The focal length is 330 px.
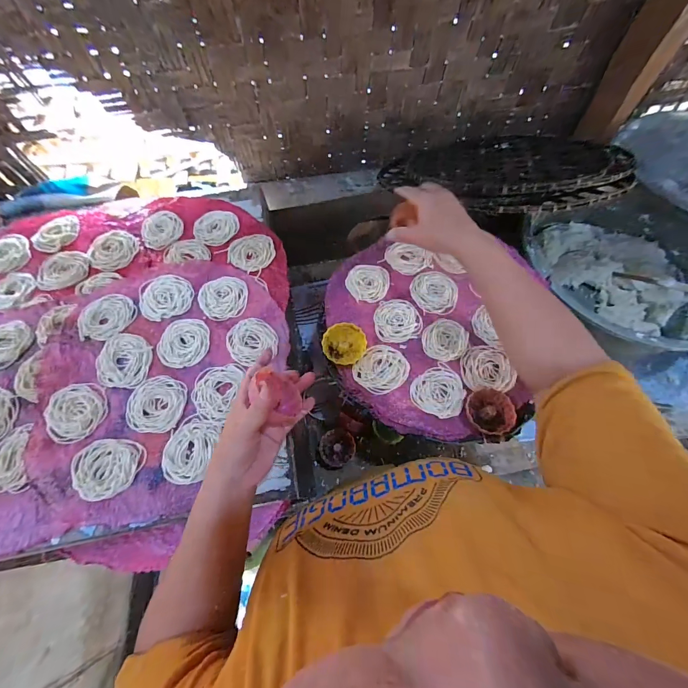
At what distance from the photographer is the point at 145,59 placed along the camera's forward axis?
577 millimetres

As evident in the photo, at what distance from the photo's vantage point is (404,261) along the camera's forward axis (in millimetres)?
555

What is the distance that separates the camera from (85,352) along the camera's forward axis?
45.8 centimetres

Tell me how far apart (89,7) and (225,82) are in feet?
0.669

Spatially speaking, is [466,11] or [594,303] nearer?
[466,11]

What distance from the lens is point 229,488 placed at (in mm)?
315

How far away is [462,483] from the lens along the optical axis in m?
0.309

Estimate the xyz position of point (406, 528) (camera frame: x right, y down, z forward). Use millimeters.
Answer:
(54, 158, 285)

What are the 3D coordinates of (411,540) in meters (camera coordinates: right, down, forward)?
(0.055, 0.160, 0.271)

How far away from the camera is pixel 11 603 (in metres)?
0.712

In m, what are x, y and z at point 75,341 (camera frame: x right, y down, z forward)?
(-0.374, -0.003, 0.462)

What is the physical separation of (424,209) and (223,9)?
0.466 meters

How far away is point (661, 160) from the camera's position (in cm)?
66.5

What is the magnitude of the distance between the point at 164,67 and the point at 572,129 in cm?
85.1

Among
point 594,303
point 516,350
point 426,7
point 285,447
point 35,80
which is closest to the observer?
point 516,350

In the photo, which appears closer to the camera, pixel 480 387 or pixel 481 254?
pixel 481 254

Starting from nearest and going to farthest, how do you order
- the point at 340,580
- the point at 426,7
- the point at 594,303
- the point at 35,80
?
the point at 340,580
the point at 426,7
the point at 35,80
the point at 594,303

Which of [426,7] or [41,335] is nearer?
[41,335]

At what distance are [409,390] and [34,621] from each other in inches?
40.36

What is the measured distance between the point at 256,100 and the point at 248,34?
0.352 feet

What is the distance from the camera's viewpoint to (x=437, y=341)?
1.606ft

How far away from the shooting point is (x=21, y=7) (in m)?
0.504

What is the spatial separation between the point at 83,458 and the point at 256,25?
69.3 cm
